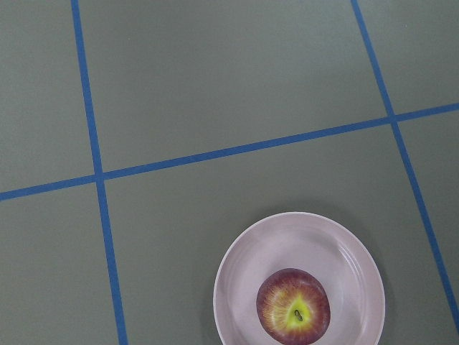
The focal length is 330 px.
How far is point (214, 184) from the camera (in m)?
0.433
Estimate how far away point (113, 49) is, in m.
0.462
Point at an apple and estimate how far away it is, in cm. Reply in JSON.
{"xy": [292, 300], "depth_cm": 33.9}
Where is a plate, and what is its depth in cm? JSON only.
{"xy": [308, 242], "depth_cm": 41.9}
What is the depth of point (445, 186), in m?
0.449
